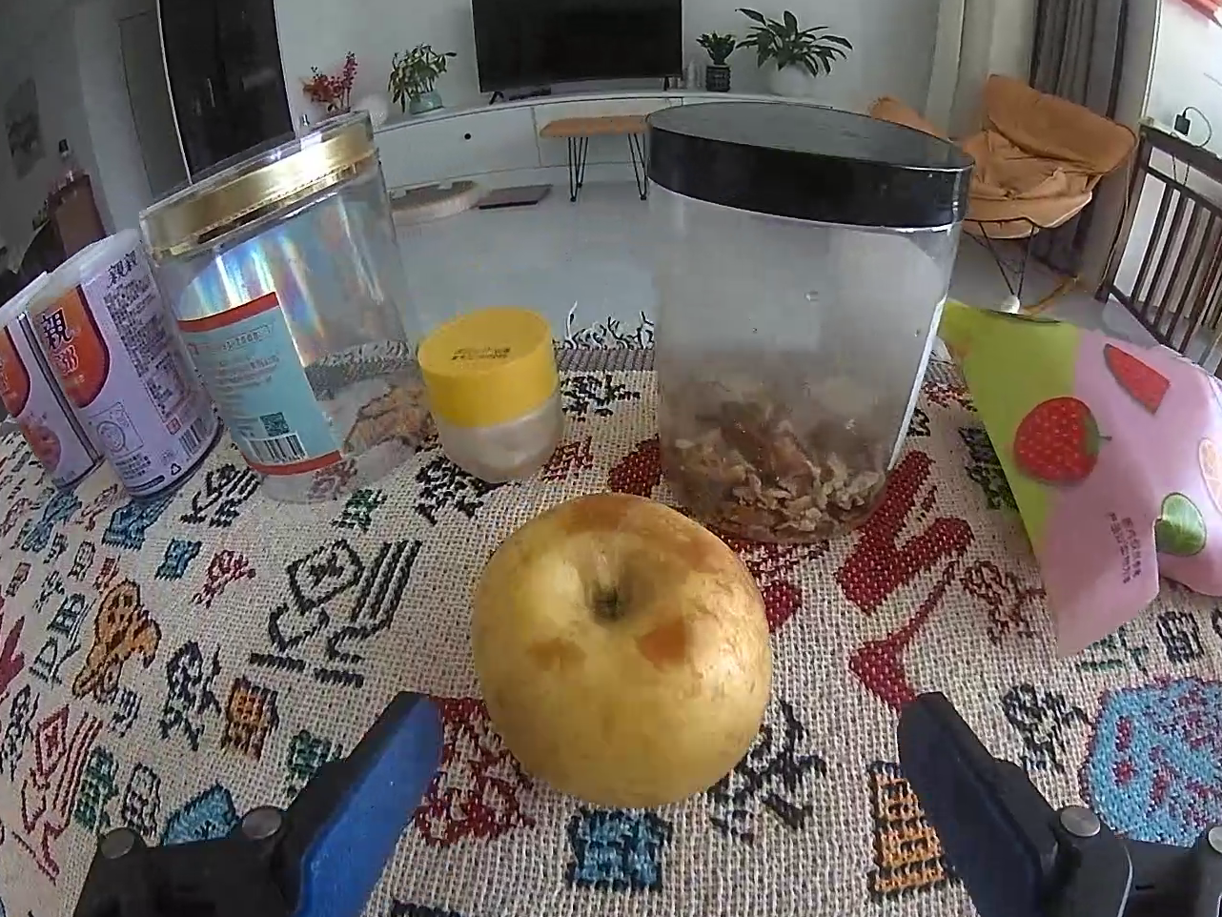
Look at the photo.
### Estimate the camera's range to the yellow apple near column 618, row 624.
104 millimetres.

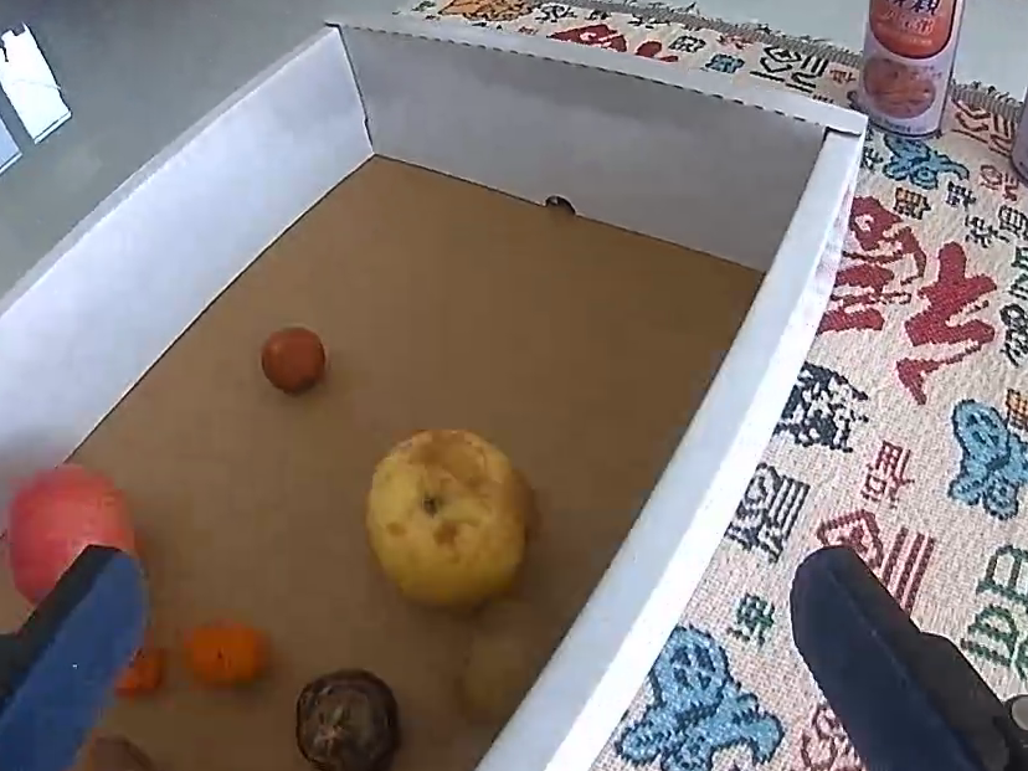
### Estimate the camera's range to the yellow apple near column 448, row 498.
267 millimetres.

